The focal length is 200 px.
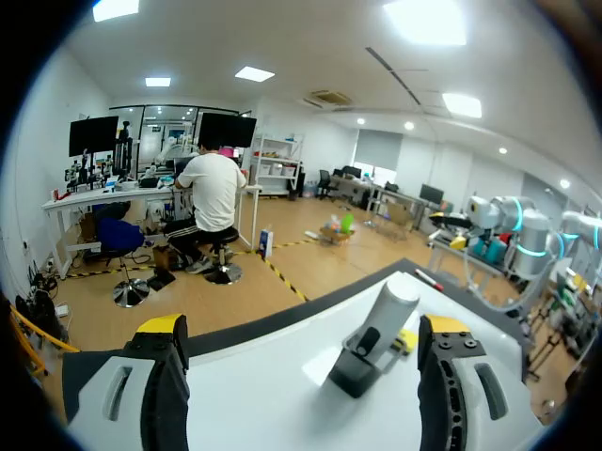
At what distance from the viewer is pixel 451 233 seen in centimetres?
135.6

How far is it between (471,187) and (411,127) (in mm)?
2048

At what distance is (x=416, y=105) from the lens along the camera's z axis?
2.722 meters

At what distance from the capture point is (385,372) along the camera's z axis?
0.191 m

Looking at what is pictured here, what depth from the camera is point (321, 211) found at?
4.350 metres

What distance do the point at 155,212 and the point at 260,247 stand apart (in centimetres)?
178.9

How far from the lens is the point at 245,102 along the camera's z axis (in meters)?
4.476

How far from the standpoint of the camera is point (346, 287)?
53.1 centimetres

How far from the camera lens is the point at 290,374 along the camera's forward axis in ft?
0.865

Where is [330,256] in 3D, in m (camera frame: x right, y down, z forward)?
(0.308, 0.293, 2.469)

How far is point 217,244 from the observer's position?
5.029 ft

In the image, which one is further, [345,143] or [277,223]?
[345,143]

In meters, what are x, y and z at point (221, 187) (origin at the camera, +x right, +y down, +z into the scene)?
(-0.624, -0.334, 1.354)

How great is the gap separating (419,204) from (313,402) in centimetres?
502.3

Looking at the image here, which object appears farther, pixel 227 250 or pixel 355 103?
pixel 355 103

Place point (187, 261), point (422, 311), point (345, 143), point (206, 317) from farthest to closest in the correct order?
point (345, 143)
point (187, 261)
point (206, 317)
point (422, 311)

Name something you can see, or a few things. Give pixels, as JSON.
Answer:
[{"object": "eraser", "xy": [406, 341]}]

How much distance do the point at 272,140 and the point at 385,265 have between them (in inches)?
149.46
